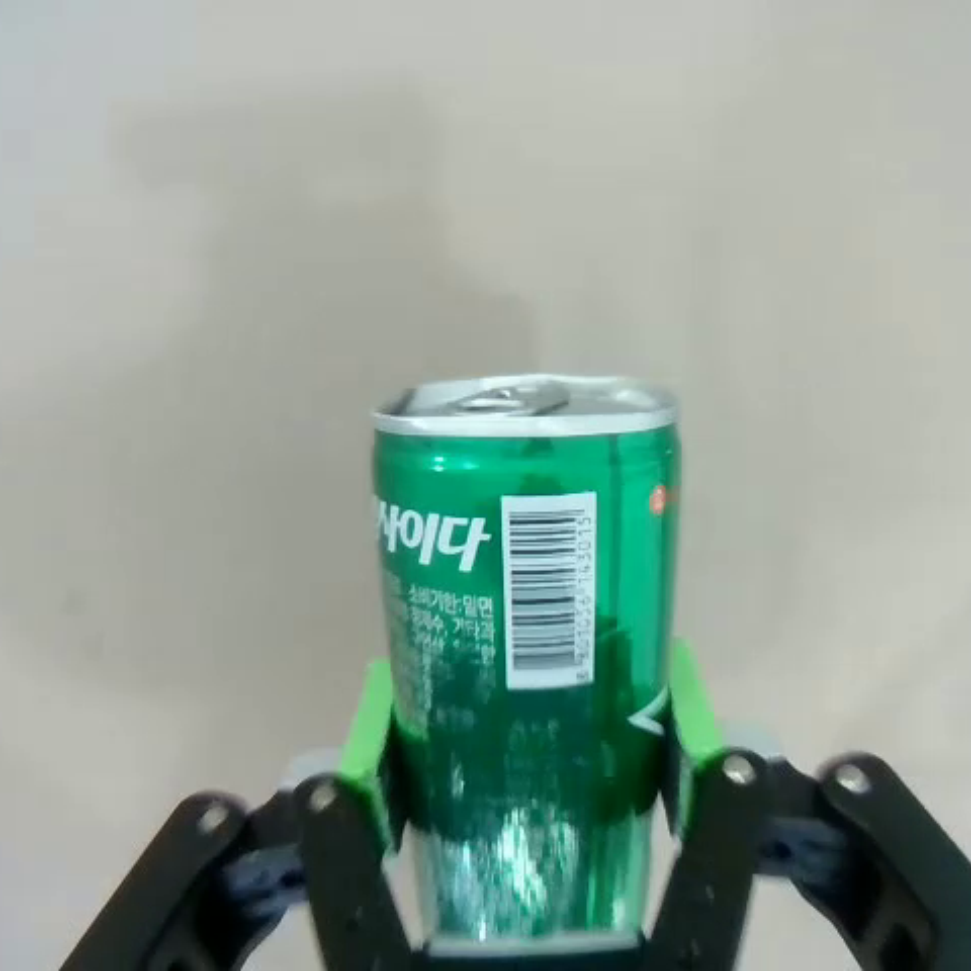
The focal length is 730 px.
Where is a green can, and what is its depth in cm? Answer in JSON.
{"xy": [524, 490], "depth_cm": 10.1}
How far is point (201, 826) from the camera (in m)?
0.10
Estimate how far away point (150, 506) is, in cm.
18.9
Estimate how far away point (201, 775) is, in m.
0.22
